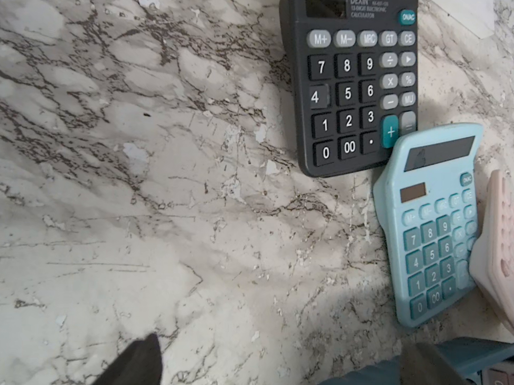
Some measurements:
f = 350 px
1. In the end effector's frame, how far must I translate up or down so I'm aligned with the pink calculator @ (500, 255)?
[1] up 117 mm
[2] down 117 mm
[2]
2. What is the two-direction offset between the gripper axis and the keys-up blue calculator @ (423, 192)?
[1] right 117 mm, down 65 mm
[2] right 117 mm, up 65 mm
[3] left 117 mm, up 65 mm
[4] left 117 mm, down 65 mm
[1]
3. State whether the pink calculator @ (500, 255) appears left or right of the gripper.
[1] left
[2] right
[2]
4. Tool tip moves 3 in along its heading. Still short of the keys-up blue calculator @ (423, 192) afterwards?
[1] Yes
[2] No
[1]
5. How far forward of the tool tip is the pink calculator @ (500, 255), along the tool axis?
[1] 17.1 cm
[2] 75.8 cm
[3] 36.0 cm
[1]
